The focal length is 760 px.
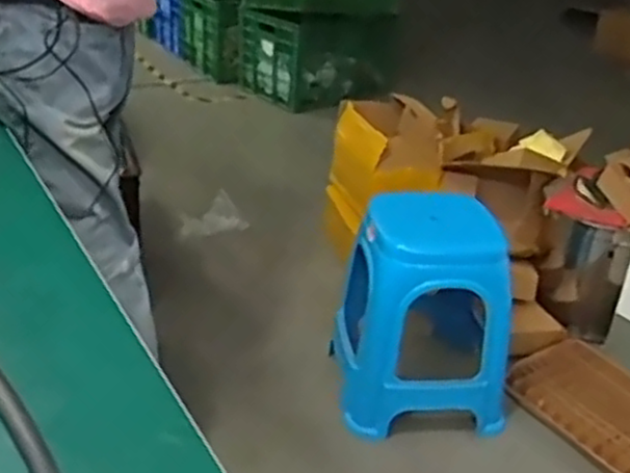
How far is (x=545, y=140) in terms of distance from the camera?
2.27 meters

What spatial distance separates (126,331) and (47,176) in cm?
53.4

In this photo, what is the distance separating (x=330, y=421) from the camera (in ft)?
5.51

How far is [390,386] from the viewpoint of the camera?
165.6 centimetres

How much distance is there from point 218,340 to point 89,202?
0.86m

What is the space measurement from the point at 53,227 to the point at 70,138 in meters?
0.32

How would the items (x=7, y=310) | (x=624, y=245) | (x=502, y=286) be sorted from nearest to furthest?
1. (x=7, y=310)
2. (x=502, y=286)
3. (x=624, y=245)

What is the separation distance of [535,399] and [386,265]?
0.54 metres

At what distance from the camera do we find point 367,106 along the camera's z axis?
2320mm

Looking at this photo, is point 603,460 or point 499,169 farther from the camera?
point 499,169

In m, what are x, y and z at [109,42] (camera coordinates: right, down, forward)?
(-0.325, -0.308, 1.201)

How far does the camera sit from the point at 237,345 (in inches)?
80.78

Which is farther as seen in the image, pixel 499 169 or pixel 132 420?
pixel 499 169

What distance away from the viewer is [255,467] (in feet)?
4.96

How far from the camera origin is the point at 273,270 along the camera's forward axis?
7.133ft

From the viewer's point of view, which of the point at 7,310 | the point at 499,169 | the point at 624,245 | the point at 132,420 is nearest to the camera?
the point at 132,420

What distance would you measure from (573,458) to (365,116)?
1138 millimetres

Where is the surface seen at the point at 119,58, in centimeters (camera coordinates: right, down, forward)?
(-31.6, -28.7, 122.6)

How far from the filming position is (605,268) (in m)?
2.07

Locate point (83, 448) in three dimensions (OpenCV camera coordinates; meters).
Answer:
(-0.188, 0.173, 0.625)

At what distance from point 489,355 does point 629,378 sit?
1.392 ft

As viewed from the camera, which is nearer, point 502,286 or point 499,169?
point 502,286

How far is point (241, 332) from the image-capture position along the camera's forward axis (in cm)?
207.4
